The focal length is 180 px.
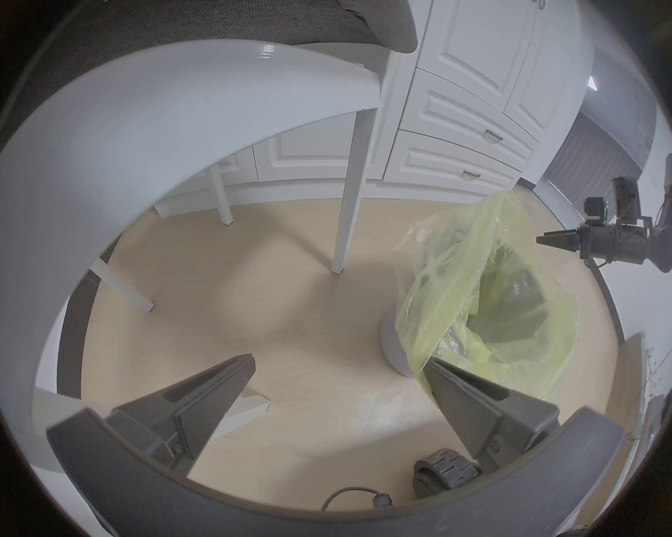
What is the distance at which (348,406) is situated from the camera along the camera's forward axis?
28.2 cm

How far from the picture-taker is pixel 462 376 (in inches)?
2.46

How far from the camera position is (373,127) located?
180 millimetres

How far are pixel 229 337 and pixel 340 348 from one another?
22.9 centimetres

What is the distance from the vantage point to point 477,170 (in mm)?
572

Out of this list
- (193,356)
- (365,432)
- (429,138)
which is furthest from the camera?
(429,138)

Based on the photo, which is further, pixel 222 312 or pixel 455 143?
pixel 455 143

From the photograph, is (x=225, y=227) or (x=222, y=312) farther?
(x=225, y=227)

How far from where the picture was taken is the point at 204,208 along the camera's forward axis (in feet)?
1.710

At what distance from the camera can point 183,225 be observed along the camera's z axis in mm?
480

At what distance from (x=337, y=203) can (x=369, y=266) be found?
0.907 feet

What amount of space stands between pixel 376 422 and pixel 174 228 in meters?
0.770

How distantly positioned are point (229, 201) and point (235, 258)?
0.234 metres

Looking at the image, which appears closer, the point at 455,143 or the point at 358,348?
the point at 358,348

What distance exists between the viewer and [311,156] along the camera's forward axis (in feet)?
1.520

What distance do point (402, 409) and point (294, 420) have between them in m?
0.204

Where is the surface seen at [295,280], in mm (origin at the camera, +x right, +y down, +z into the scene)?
(-96, 26, 419)

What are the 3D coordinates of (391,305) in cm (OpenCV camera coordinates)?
(12.8, 8.5, 40.9)

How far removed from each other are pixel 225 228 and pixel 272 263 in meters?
0.211

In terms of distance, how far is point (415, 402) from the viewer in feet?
0.955

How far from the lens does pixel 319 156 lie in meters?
0.470

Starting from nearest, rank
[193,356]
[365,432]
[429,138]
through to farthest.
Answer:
[365,432] → [193,356] → [429,138]

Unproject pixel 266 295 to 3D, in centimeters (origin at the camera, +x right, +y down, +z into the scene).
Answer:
(-15.7, 5.9, 38.9)
